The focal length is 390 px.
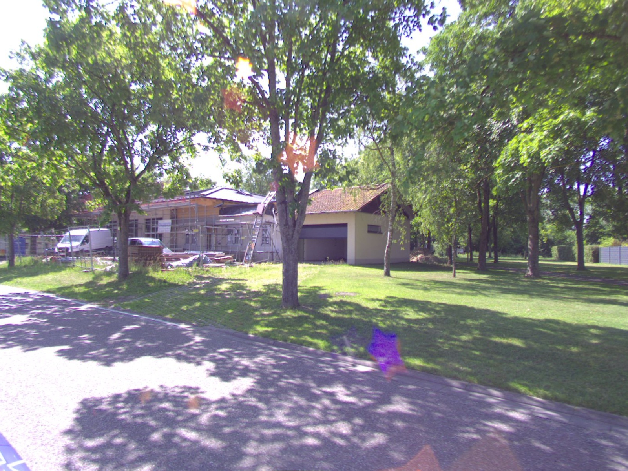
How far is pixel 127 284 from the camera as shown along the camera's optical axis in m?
12.7

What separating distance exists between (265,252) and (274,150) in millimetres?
21096

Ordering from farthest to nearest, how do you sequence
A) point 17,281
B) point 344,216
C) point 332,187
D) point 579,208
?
point 579,208
point 344,216
point 17,281
point 332,187

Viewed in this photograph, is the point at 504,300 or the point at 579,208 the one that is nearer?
the point at 504,300

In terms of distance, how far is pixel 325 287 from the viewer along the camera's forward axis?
1236 centimetres

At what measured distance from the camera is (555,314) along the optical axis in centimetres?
832

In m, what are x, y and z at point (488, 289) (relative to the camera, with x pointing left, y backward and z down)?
(-5.49, -12.68, 1.64)

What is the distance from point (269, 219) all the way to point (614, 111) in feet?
78.9

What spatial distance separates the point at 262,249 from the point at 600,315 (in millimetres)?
22518

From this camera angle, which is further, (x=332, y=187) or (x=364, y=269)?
(x=364, y=269)

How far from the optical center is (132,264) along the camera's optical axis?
1531cm

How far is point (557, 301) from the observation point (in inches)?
395

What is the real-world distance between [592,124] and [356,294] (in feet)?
23.2

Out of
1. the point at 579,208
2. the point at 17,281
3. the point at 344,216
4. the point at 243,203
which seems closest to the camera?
the point at 17,281

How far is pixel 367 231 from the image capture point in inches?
993

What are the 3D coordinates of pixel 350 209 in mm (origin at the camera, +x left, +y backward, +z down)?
(-2133, -23182, -1478)

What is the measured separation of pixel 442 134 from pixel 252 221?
21984 mm

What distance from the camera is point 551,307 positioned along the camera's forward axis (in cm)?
920

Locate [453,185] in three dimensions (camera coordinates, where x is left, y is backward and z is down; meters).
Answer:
(-5.92, -16.93, -2.07)

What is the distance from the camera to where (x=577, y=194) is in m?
28.9

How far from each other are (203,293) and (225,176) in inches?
242

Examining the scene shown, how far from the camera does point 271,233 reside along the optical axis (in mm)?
28221

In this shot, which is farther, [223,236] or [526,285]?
[223,236]
